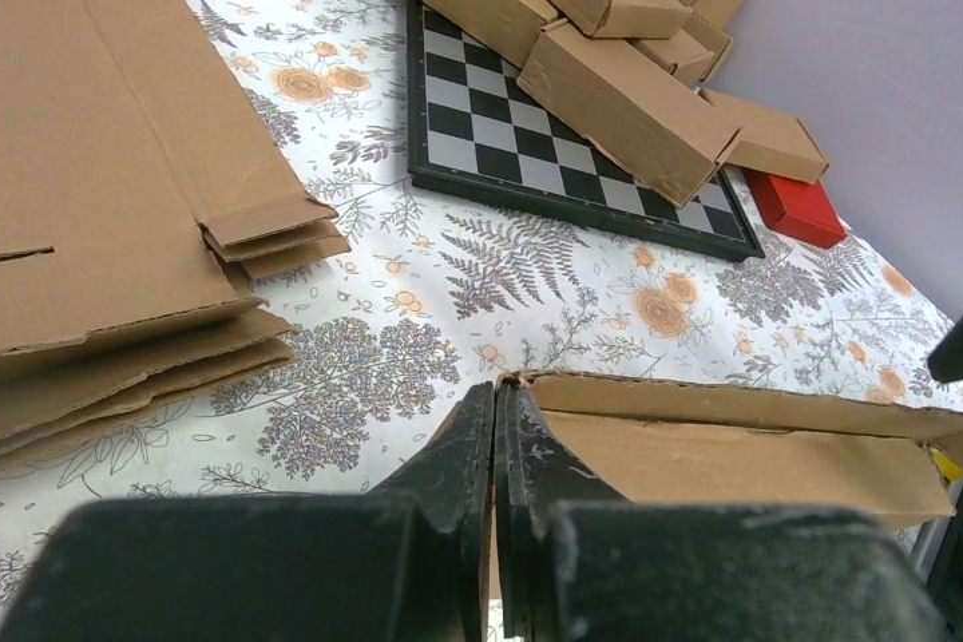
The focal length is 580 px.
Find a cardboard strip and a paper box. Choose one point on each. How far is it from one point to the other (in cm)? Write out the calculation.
Cardboard strip: pixel (14, 407), depth ≈ 18.8 cm
Paper box: pixel (680, 54), depth ≈ 55.5 cm
Difference in the image plane ≈ 43.9 cm
Depth difference = 55.5 − 18.8 = 36.7 cm
Total distance = √(difference in the image plane² + depth difference²) = √(43.9² + 36.7²) = 57.2 cm
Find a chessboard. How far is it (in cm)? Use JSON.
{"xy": [498, 154], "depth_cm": 43.2}
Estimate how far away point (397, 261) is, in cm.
35.9
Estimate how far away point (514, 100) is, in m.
0.48
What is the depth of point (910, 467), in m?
0.22
